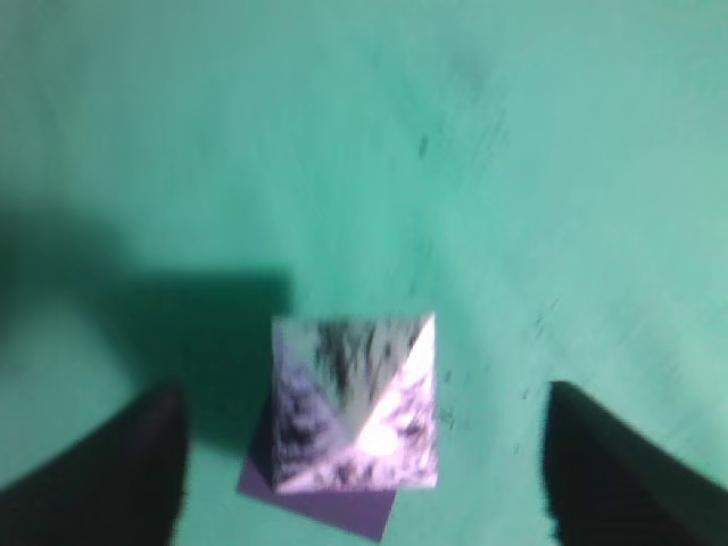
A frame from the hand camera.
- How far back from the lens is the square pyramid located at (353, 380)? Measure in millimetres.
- Roughly 178 mm
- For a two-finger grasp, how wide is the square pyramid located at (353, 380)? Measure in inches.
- Roughly 2.1 in
